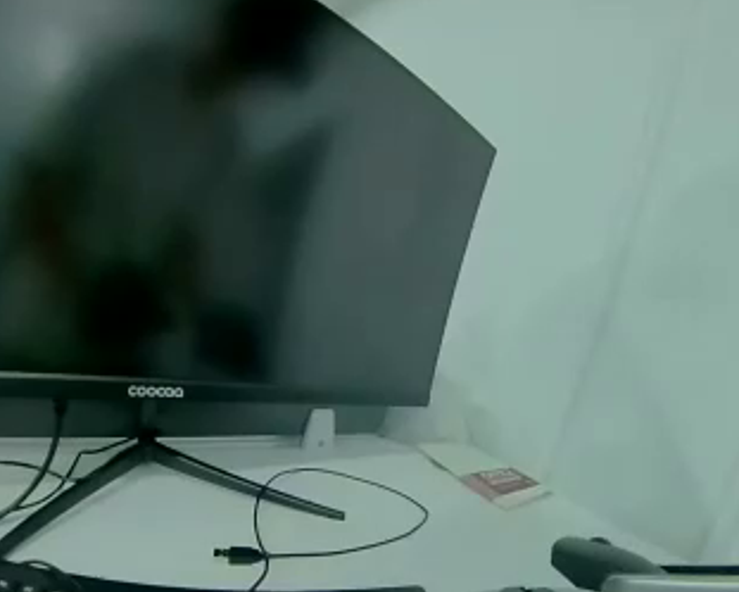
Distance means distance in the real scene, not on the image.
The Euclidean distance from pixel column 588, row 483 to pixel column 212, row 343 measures 540 mm.
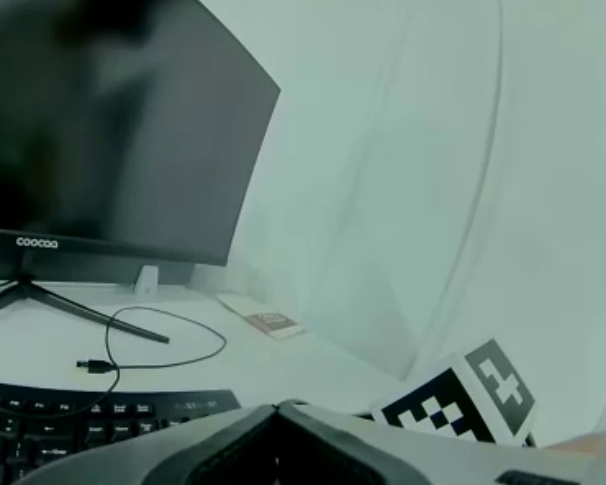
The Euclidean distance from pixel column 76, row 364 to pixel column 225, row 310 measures 340 mm.
